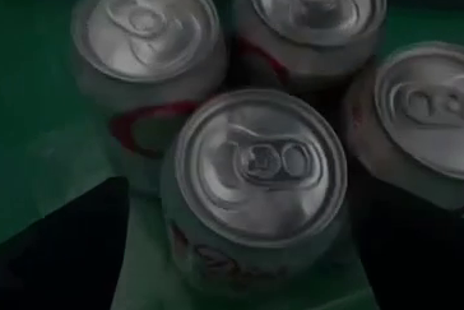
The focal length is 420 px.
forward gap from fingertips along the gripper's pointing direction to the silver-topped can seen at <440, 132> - 1.2 in
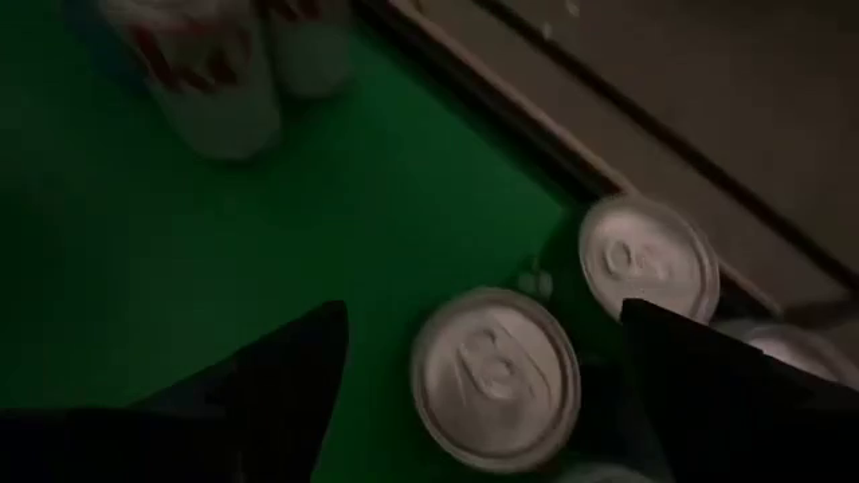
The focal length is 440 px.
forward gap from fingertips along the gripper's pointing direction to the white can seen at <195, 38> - 4.5 in
